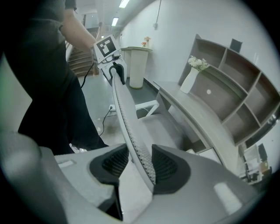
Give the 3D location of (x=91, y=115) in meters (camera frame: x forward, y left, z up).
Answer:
(0.763, 0.653, -0.046)

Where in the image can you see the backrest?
(127,117)

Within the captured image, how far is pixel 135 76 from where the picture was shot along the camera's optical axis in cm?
118.0

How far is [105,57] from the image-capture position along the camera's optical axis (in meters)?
0.177

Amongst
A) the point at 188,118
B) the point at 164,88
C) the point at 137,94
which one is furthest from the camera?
the point at 137,94

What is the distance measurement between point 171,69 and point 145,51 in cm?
51.8

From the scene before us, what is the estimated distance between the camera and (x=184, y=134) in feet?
2.345

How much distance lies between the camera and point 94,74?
1737 mm

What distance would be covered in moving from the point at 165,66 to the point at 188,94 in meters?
0.729

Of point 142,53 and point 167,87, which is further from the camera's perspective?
point 142,53

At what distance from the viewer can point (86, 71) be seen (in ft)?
5.238

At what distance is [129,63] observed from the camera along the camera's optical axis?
144.6 cm

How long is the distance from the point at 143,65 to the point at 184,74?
0.767 metres

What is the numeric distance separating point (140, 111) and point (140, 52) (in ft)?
3.179

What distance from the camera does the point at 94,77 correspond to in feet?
5.246

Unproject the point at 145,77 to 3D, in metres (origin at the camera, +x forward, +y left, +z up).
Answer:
(1.570, -0.148, 0.888)

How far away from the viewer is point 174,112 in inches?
36.39

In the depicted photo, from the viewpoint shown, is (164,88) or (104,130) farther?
(104,130)
